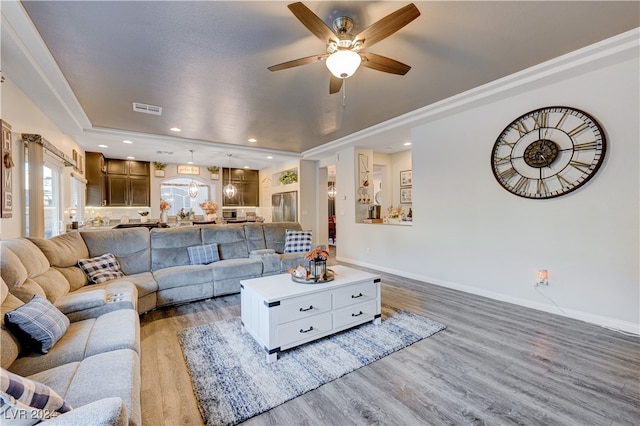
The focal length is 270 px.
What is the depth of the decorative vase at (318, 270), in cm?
273.2
